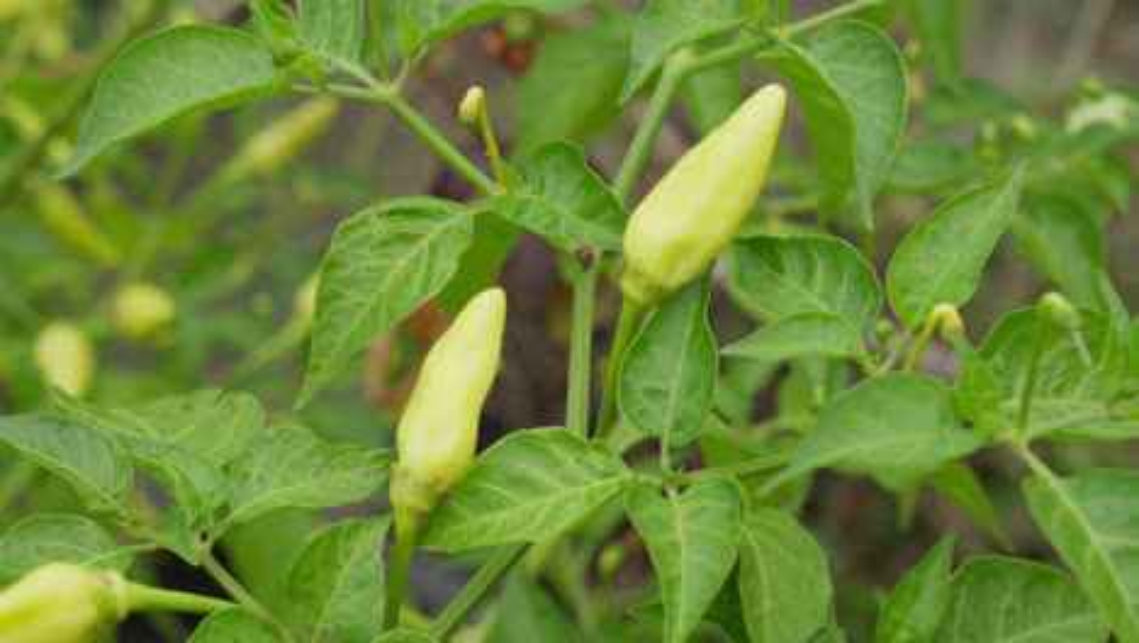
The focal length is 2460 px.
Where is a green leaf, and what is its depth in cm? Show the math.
Pixel: (884, 432)
Opposite edges: (765, 485), (977, 432)
Span in pixels = √((977 - 765)² + (485 - 432)²) = 219 px
Physical span ≈ 3.4 cm
Distance = focal length · physical span / span in pixels = 2460 · 3.4 / 219 = 38.2 cm
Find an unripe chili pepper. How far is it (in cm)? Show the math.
Pixel: (449, 405)
Opposite edges: (405, 515), (492, 288)
Span in pixels = √((492 - 405)² + (515 - 288)²) = 243 px
Physical span ≈ 4.3 cm
Distance = focal length · physical span / span in pixels = 2460 · 4.3 / 243 = 43.5 cm
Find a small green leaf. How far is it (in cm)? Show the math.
Pixel: (171, 84)
Opposite edges: (59, 171), (261, 45)
Span in pixels = √((261 - 59)² + (171 - 45)²) = 238 px
Physical span ≈ 4.3 cm
Distance = focal length · physical span / span in pixels = 2460 · 4.3 / 238 = 44.4 cm
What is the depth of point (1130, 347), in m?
0.394
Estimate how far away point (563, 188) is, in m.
0.442
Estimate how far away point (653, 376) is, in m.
0.426
